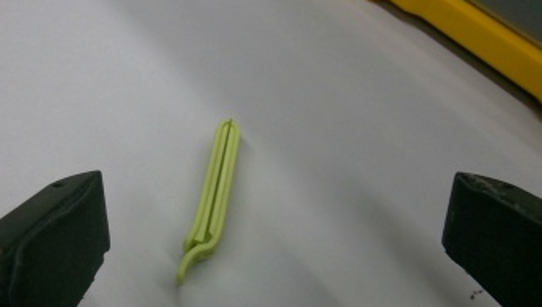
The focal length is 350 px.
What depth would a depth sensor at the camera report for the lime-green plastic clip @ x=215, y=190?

12.8 centimetres

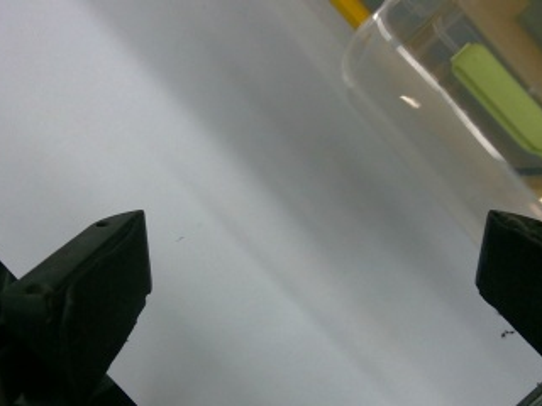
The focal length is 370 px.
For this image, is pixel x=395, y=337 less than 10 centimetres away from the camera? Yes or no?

no

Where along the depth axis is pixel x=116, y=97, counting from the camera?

29.8 centimetres

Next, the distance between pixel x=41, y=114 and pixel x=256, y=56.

18.0 centimetres

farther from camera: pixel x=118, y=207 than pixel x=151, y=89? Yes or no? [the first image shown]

no

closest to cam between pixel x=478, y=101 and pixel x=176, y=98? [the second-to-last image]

pixel x=176, y=98

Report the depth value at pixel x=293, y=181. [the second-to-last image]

15.0 centimetres

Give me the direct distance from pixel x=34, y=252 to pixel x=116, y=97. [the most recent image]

14.2 centimetres

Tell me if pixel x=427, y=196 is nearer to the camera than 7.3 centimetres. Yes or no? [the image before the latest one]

no

